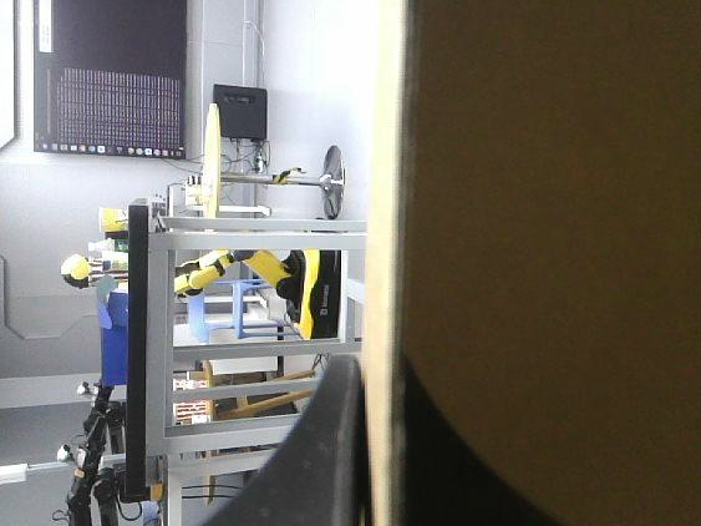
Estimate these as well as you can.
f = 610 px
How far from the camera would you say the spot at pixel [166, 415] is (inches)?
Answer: 65.3
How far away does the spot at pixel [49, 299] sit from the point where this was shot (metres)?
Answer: 4.837
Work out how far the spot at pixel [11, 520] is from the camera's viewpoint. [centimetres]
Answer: 363.9
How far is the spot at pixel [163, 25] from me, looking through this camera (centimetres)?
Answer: 465.9
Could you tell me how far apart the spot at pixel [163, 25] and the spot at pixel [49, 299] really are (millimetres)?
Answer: 2272
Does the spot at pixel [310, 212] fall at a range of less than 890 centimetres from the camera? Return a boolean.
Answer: true
